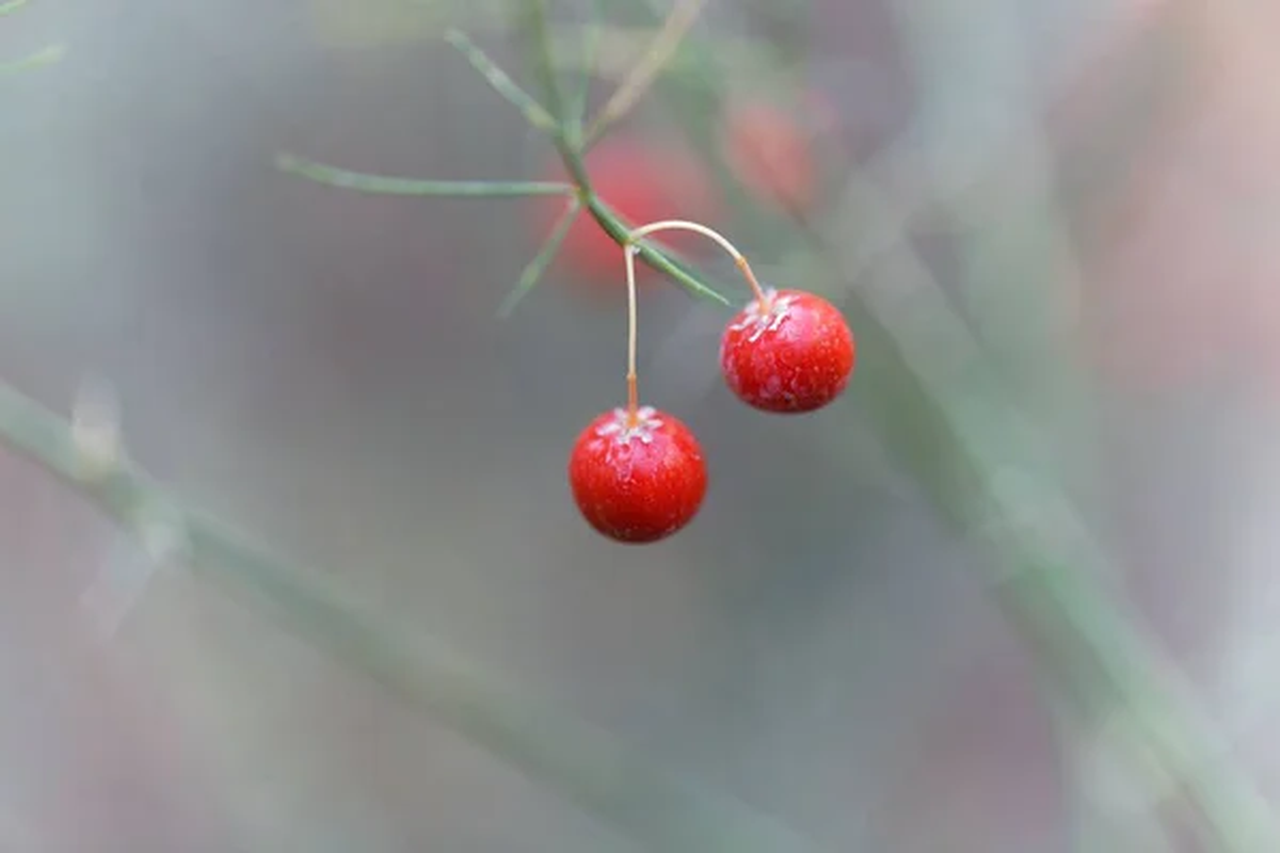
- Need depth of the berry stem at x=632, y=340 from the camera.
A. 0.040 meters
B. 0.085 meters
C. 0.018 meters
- B. 0.085 meters
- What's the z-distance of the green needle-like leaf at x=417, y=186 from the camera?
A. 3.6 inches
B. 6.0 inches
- A. 3.6 inches
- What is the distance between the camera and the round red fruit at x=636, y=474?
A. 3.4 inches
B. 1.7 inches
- A. 3.4 inches
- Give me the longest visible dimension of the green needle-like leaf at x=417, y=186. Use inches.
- 0.7 inches
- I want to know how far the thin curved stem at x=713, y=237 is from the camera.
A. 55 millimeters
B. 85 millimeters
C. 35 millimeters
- B. 85 millimeters
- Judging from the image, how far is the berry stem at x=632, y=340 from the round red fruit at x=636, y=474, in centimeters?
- 0.7 centimeters
